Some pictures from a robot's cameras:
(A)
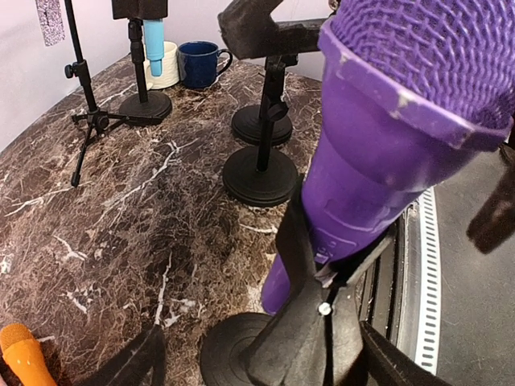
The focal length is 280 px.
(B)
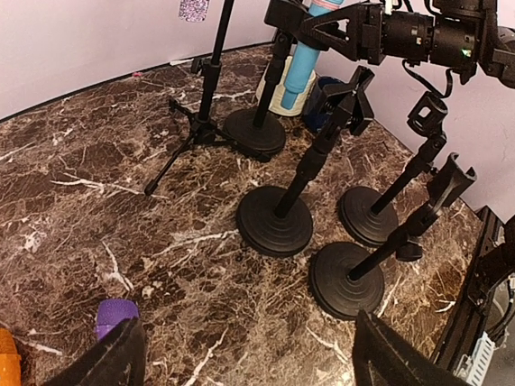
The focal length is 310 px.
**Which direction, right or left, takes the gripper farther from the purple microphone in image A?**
Left

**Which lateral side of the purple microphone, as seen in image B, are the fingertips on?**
Right

